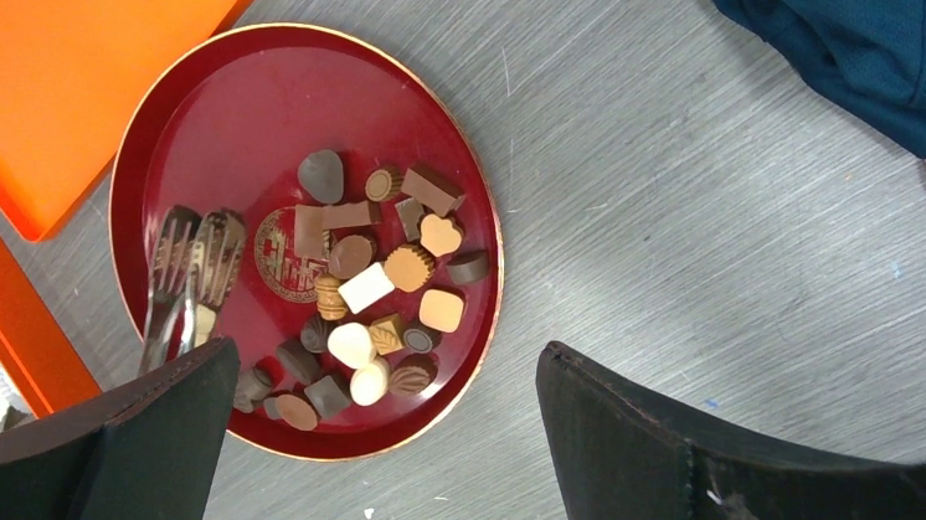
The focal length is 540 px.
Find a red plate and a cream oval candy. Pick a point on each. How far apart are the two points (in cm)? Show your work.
Red plate: pixel (281, 92), depth ≈ 36.2 cm
Cream oval candy: pixel (350, 344), depth ≈ 36.9 cm
Difference in the image plane ≈ 17.7 cm
Depth difference = 36.9 − 36.2 = 0.7 cm
Straight-line distance = √(difference in the image plane² + depth difference²) = √(17.7² + 0.7²) = 17.7 cm
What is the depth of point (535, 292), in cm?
34.0
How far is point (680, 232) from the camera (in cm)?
30.4
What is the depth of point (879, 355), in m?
0.286
